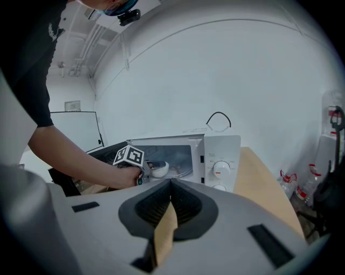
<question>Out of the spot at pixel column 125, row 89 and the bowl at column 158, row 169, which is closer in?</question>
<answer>the bowl at column 158, row 169</answer>
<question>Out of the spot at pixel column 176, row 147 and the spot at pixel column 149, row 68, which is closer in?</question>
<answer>the spot at pixel column 176, row 147</answer>
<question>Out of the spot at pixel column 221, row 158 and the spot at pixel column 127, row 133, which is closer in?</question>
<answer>the spot at pixel column 221, row 158</answer>
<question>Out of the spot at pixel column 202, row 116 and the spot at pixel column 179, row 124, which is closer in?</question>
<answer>the spot at pixel column 202, row 116</answer>
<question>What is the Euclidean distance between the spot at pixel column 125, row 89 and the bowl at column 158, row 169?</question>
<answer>around 51.9 inches</answer>
